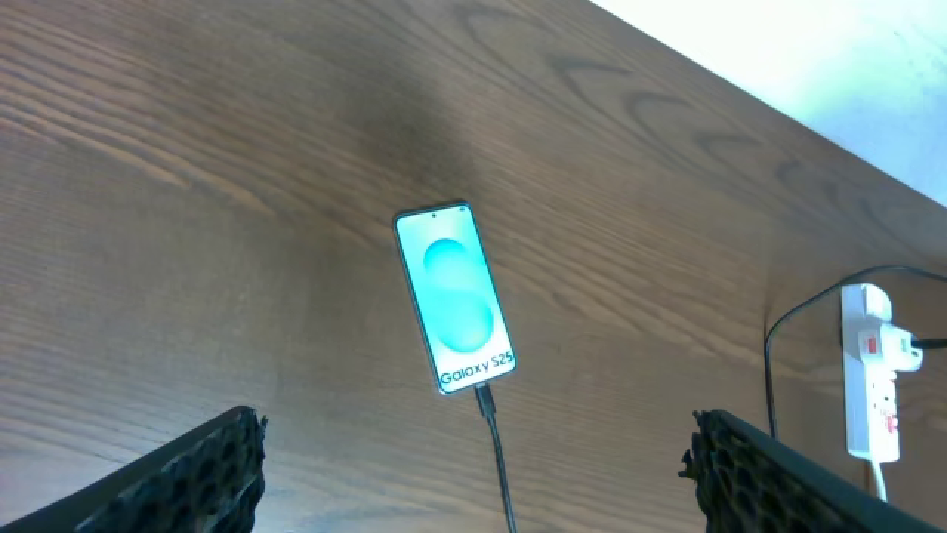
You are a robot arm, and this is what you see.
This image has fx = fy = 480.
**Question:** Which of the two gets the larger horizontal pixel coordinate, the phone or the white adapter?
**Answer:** the white adapter

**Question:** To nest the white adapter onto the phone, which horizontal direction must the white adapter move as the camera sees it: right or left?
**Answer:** left

